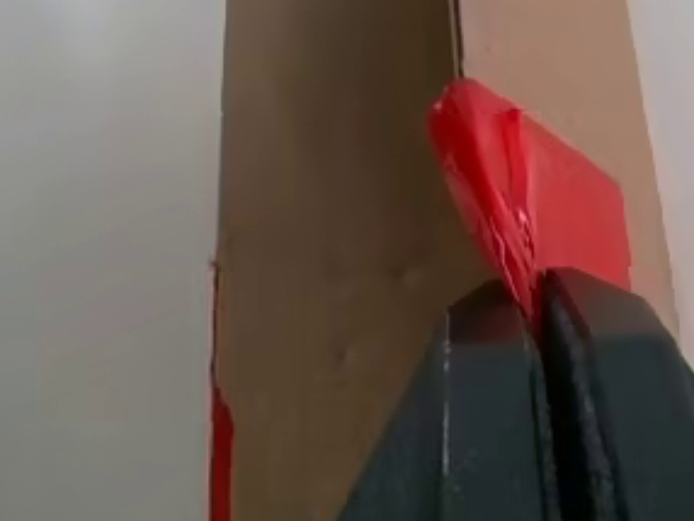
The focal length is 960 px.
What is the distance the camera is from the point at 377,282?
0.402ft

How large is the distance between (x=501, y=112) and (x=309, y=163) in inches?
1.68

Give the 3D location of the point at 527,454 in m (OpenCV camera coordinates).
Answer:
(0.012, 0.013, 0.064)

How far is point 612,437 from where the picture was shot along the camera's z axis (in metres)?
0.063

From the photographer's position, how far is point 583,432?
0.213 ft

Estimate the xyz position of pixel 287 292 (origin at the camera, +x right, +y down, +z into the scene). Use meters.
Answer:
(-0.007, 0.004, 0.127)

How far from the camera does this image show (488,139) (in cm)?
9.2

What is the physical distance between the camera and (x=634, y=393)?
0.066 m

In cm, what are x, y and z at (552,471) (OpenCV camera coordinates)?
(1.4, 1.4, 6.3)

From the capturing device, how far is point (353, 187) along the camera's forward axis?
12.9cm

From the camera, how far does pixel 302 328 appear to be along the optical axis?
0.124 metres

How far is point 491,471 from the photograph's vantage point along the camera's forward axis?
0.206 ft

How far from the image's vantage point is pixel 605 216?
0.365 feet
